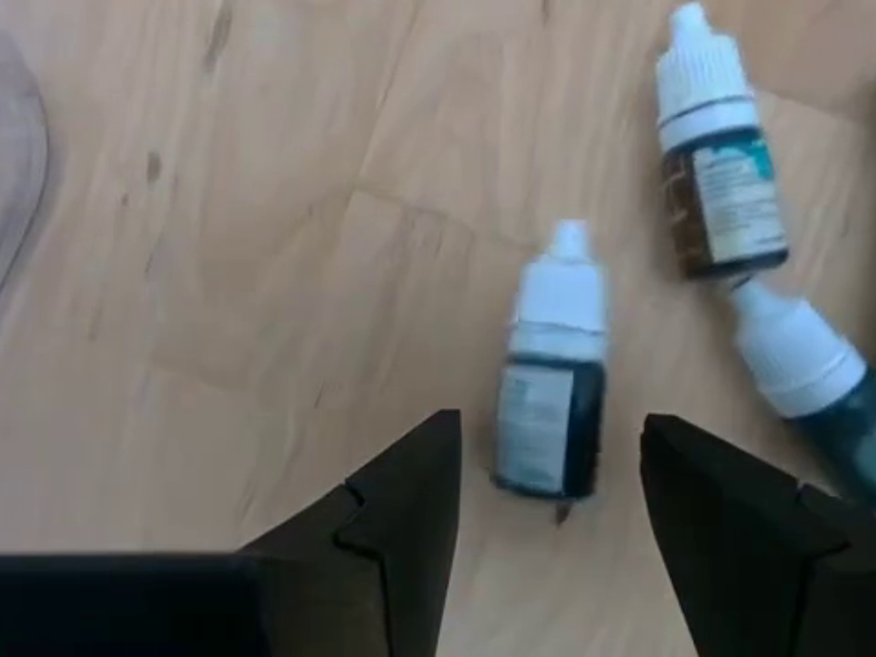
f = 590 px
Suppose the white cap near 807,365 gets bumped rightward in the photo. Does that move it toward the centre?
no
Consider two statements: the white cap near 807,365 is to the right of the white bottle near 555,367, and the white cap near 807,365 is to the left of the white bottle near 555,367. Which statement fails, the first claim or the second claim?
the second claim
